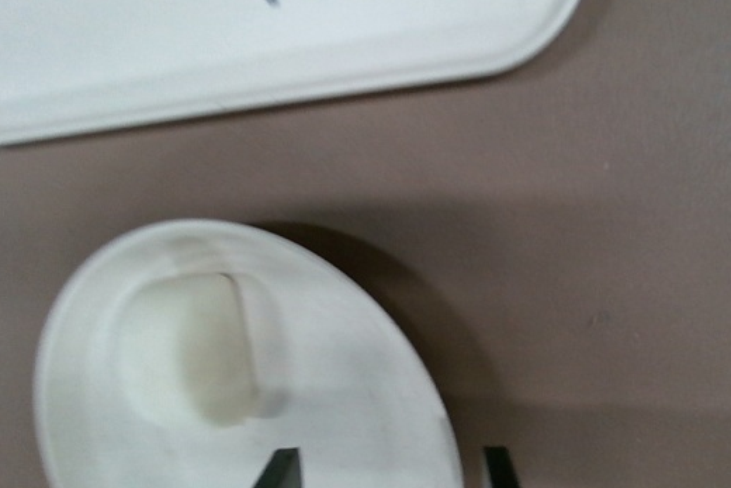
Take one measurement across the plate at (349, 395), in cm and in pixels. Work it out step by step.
Actual size: about 17.0 cm
Edge pixels: (41, 341), (462, 484)
Size in pixels = sqrt((462 - 41)^2 + (484 - 341)^2) = 445 px
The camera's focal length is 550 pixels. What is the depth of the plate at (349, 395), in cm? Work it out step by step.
Depth = focal length * actual size / size in pixels = 550 * 17.0 / 445 = 21.0 cm
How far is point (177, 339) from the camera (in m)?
0.19
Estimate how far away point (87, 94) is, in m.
0.22
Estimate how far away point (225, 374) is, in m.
0.20
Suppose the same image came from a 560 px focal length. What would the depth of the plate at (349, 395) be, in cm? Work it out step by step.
Depth = focal length * actual size / size in pixels = 560 * 17.0 / 445 = 21.4 cm
